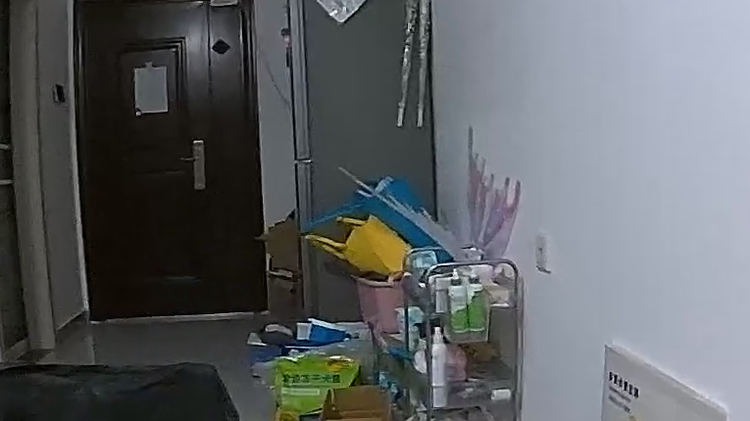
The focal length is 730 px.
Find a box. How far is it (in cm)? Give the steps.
Location: (354, 411)
Opposite edges: (322, 413), (390, 413)
Span in the image = 390 - 322 = 68 px
Physical span ≈ 20.6 cm
Distance = focal length * physical span / span in the image = 730 * 20.6 / 68 = 221.1 cm
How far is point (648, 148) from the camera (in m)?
1.144
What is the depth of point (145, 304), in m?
4.651
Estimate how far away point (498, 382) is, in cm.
193.8
